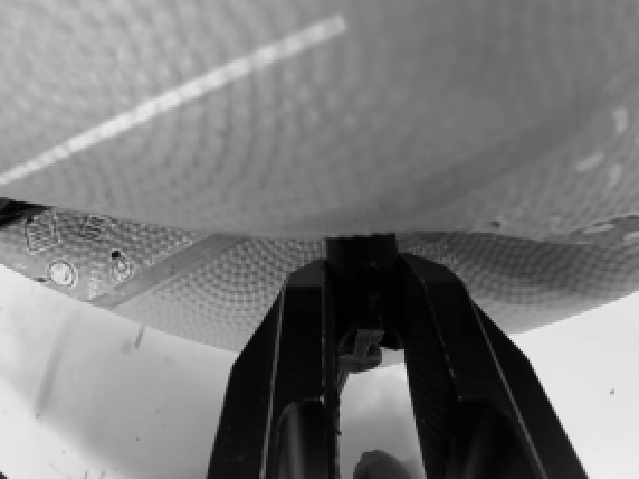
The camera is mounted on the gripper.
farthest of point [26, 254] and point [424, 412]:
point [26, 254]
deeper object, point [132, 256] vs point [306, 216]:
point [132, 256]
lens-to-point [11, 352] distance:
27.9 centimetres
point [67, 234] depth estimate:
10.7 centimetres
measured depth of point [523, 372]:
6.3 centimetres
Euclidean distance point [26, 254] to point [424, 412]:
10.1 centimetres
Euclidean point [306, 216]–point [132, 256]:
6.8 centimetres
